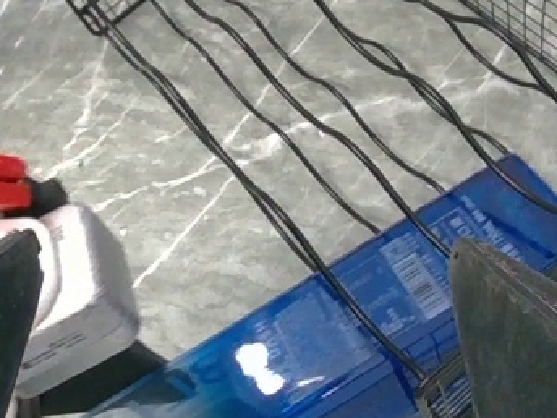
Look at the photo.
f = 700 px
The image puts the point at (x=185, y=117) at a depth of 46 cm.
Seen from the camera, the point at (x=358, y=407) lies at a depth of 30 cm.
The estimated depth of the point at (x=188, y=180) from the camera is 45 cm.
